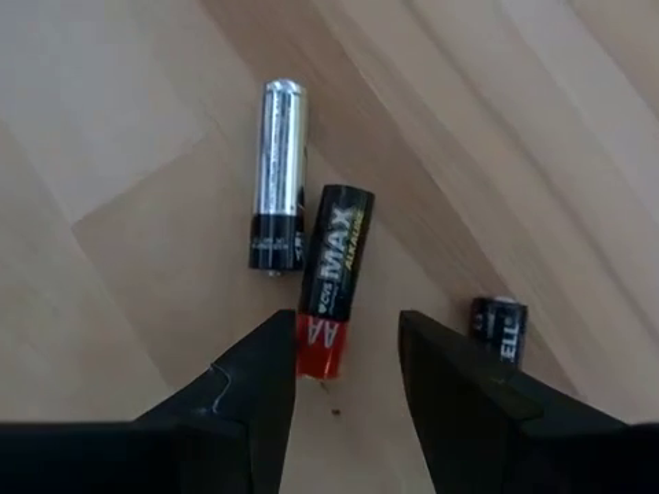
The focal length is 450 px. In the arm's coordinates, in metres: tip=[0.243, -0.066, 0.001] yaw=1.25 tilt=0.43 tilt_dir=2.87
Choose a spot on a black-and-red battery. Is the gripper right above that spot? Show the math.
Black-and-red battery: pixel (330, 280)
Going straight down, the gripper lands at: (347, 323)
Offset right in the image ≈ -0.005 m
Offset up in the image ≈ 0.011 m
Image right, in the arm's axes = (cos(yaw), sin(yaw)) = (cos(1.25), sin(1.25)) = (0.315, 0.949)
Image up, in the arm's axes = (-sin(yaw), cos(yaw)) = (-0.949, 0.315)
Move = offset right × image right + offset up × image up = -0.005 × (0.315, 0.949) + 0.011 × (-0.949, 0.315) = (-0.012, -0.001) m
New position = tip + move = (0.243, -0.066) + (-0.012, -0.001) = (0.231, -0.067) m
Distance to move = √((-0.012)² + (-0.001)²) = 0.012 m
Lined up (within 0.02 m)? 0.012 < 0.02, so yes
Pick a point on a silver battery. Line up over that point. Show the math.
Silver battery: pixel (279, 173)
Going straight down, the gripper lands at: (347, 323)
Offset right in the image ≈ -0.017 m
Offset up in the image ≈ 0.040 m
Image right, in the arm's axes = (cos(yaw), sin(yaw)) = (cos(1.25), sin(1.25)) = (0.315, 0.949)
Image up, in the arm's axes = (-sin(yaw), cos(yaw)) = (-0.949, 0.315)
Move = offset right × image right + offset up × image up = -0.017 × (0.315, 0.949) + 0.040 × (-0.949, 0.315) = (-0.043, -0.004) m
New position = tip + move = (0.243, -0.066) + (-0.043, -0.004) = (0.200, -0.070) m
Distance to move = √((-0.043)² + (-0.004)²) = 0.043 m
Lined up before the move (within 0.02 m)? 0.043 ≥ 0.02, so no
